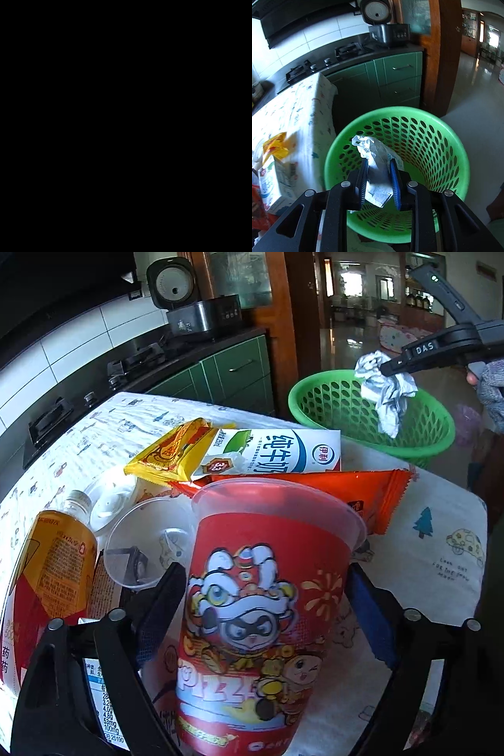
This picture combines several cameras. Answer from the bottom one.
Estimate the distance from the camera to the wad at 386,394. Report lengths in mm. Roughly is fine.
240 mm

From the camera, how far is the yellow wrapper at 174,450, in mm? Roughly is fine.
215 mm

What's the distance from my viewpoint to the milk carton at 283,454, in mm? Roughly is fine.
175 mm

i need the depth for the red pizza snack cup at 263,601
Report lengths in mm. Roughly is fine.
76 mm

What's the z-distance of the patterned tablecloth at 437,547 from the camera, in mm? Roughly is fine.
138 mm

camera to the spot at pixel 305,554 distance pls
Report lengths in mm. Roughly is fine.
83 mm

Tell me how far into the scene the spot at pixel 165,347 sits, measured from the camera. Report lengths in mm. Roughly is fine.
938 mm

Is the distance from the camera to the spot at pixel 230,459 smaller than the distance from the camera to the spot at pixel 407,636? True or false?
false

